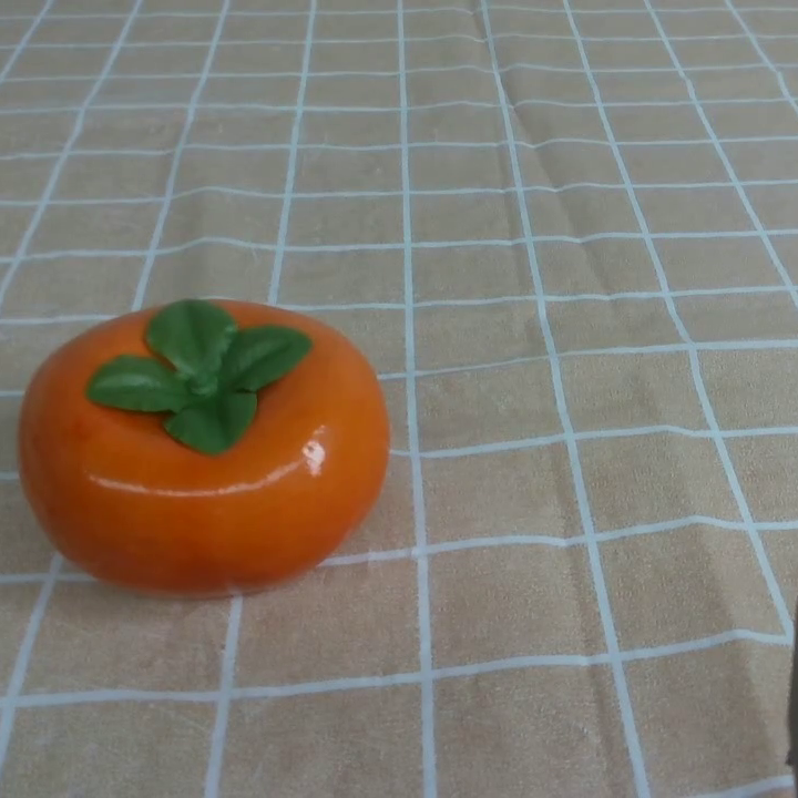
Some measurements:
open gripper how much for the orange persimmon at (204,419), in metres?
~0.085 m.
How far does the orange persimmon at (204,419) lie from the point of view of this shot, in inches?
~9.2 in.
